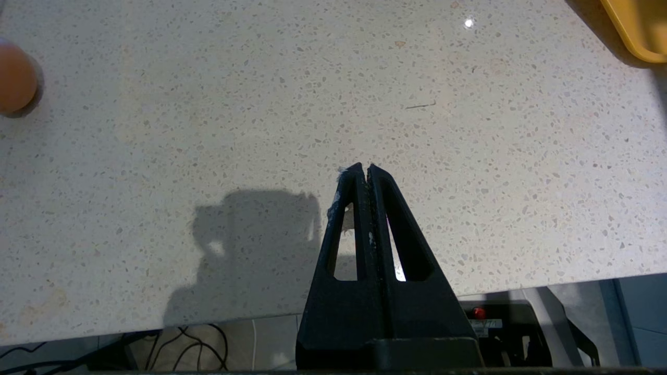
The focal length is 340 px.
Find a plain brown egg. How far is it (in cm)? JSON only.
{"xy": [12, 78], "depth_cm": 23.9}
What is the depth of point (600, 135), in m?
0.267
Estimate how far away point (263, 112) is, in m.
0.263
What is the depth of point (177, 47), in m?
0.269
